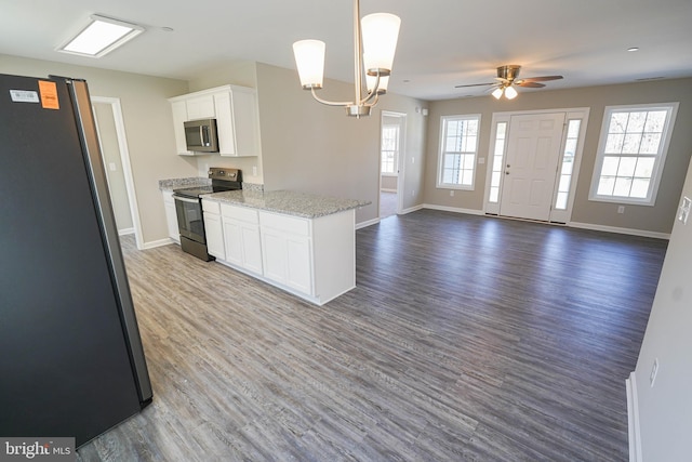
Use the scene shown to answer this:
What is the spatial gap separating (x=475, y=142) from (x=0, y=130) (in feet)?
24.0

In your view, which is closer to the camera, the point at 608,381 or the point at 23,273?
the point at 23,273

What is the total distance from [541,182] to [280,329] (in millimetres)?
6026

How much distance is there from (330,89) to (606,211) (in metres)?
5.44

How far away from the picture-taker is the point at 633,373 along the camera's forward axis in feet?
6.88

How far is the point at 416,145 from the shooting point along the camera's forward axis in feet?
23.7

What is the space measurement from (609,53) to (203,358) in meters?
5.13

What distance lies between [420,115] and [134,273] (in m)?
6.26

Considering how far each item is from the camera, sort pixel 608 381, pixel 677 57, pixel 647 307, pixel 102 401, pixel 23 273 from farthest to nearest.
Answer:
pixel 677 57
pixel 647 307
pixel 608 381
pixel 102 401
pixel 23 273

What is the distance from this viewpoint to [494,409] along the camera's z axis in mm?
1902

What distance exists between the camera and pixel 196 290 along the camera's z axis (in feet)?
11.4

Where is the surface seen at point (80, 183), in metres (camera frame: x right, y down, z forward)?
(-1.27, -0.23, 1.48)

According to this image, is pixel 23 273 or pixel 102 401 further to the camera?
pixel 102 401

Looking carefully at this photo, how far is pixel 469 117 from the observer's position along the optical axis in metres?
6.88

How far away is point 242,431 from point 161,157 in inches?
172

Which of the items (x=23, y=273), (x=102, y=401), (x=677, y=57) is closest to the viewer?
(x=23, y=273)

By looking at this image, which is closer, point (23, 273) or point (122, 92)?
point (23, 273)

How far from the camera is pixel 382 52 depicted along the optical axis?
1.39m

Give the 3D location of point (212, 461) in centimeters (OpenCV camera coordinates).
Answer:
(-68, 118, 159)

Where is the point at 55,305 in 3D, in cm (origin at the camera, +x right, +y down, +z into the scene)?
(-139, 36, 148)

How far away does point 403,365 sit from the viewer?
2293mm

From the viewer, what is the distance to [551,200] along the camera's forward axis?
6.23m

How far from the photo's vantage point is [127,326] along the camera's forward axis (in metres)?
1.73
